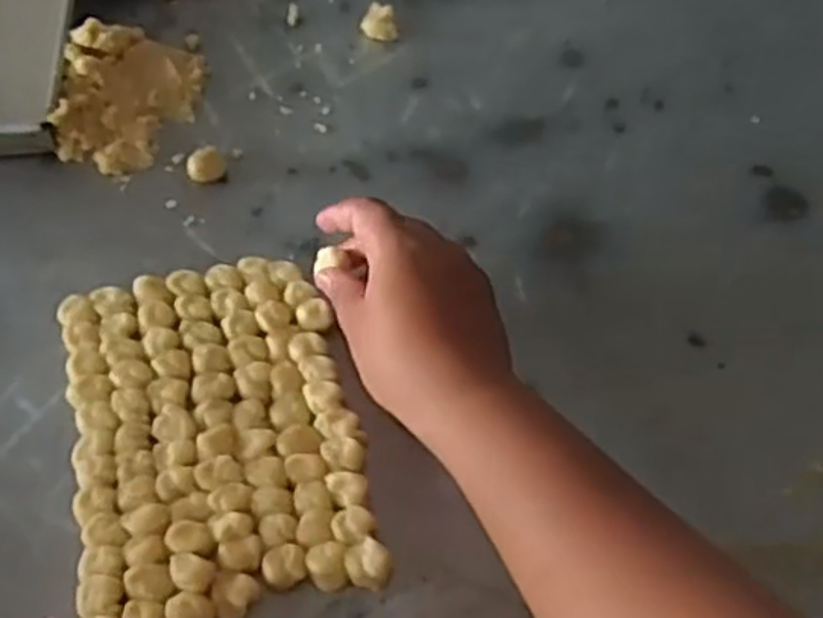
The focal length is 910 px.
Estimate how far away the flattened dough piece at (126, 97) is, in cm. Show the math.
Endpoints: (143, 31), (97, 169)
Actual size ≈ 9.7 cm
Apparent size = √((143 − 97)² + (169 − 31)²) = 145 px
Depth = focal length × actual size ÷ apparent size = 910 × 9.7 ÷ 145 = 60.9 cm
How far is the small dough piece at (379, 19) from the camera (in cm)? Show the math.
Endpoints: (379, 2), (379, 42)
Actual size ≈ 2.8 cm
Apparent size = 42 − 2 = 40 px
Depth = focal length × actual size ÷ apparent size = 910 × 2.8 ÷ 40 = 63.7 cm
